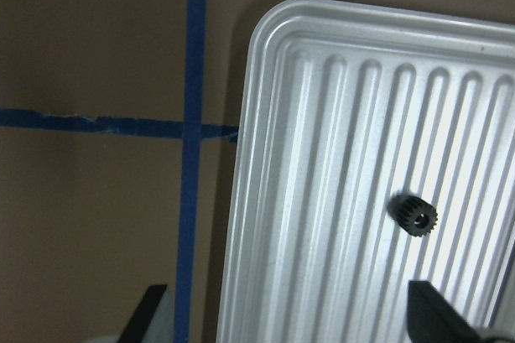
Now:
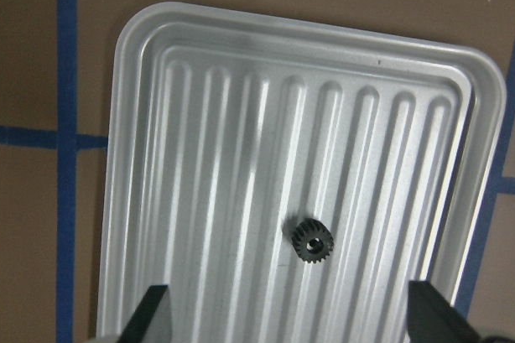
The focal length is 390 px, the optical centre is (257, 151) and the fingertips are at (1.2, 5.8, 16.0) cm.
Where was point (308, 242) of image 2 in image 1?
[416, 217]
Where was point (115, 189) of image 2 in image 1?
[241, 174]
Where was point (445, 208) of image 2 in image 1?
out of view
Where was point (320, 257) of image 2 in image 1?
[426, 231]
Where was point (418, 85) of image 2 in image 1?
out of view
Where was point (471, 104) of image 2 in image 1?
out of view
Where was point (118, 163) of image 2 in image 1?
[245, 150]
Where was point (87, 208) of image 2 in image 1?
[208, 194]
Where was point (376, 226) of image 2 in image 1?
[471, 204]
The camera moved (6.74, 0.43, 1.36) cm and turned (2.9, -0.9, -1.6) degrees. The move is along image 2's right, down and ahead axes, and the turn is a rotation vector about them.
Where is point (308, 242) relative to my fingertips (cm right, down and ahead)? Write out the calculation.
In image 1: (416, 217)
Lens distortion: small
Without the rotation = (416, 217) rotated by (-2.9, 0.9, 1.6) degrees = (423, 243)
Disparity in x = 423 - 308 = 115 px
Pixels from centre = 423 - 257 = 166 px
Depth = (focal length * move right - pixels from centre * move ahead) / disparity = (390 * 6.74 - 166 * 1.36) / 115 = (2628.6 - 225.76) / 115 = 2402.84 / 115 = 20.9 cm
Right of the camera = (x - centre x) * depth / focal length = (308 - 257) * 20.9 / 390 = 2.7 cm
Down from the camera = (y - centre y) * depth / focal length = (242 - 151) * 20.9 / 390 = 4.9 cm
From the fingertips = (right, down, depth) - fingertips = (2.7, 4.9, 20.9) - (1.2, 5.8, 16.0) = (1.5, -0.9, 4.9) cm
Is that point where the fingertips would close? no
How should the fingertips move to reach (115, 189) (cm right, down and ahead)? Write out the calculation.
In image 1: (241, 174)
Lens distortion: small
Without the rotation = (241, 174) rotated by (-2.9, 0.9, 1.6) degrees = (246, 193)
Disparity in x = 246 - 115 = 131 px
Pixels from centre = 246 - 257 = -11 px
Depth = (focal length * move right - pixels from centre * move ahead) / disparity = (390 * 6.74 - (-11) * 1.36) / 131 = (2628.6 - (-14.96)) / 131 = 2643.56 / 131 = 20.2 cm
Right of the camera = (x - centre x) * depth / focal length = (115 - 257) * 20.2 / 390 = -7.4 cm
Down from the camera = (y - centre y) * depth / focal length = (189 - 151) * 20.2 / 390 = 2.0 cm
From the fingertips = (right, down, depth) - fingertips = (-7.4, 2.0, 20.2) - (1.2, 5.8, 16.0) = (-8.6, -3.8, 4.2) cm
Is that point where the fingertips would close? no
